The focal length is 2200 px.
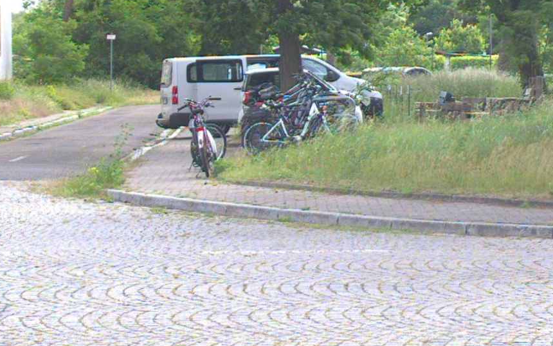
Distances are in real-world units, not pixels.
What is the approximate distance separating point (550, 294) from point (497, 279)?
0.95 meters

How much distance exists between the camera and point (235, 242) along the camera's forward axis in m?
19.2

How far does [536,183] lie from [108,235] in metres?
5.42

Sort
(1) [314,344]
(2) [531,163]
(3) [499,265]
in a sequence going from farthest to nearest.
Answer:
(2) [531,163]
(3) [499,265]
(1) [314,344]

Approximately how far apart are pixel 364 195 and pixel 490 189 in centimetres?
167

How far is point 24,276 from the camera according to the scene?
15.7 meters

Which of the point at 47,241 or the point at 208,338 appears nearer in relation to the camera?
the point at 208,338

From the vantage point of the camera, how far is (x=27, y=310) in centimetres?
1350

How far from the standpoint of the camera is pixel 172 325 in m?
12.7

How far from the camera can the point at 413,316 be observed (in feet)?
42.8

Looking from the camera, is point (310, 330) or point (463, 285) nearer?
point (310, 330)

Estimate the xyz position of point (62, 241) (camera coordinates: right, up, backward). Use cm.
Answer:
(-187, -59, -1930)

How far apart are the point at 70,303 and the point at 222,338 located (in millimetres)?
1911

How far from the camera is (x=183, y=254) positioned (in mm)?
17407

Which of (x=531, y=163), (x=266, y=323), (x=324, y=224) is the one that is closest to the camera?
(x=266, y=323)

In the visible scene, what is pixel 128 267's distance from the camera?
53.6ft

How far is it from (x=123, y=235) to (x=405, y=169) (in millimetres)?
5903

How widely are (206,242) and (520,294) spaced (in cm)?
547

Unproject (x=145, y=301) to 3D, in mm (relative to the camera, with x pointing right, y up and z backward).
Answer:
(-820, -801, -13831)

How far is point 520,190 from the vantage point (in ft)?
76.0

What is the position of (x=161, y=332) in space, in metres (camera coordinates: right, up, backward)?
(-0.65, -0.89, -12.49)

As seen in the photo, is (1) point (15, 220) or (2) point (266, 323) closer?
(2) point (266, 323)

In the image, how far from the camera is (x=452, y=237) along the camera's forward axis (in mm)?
19881
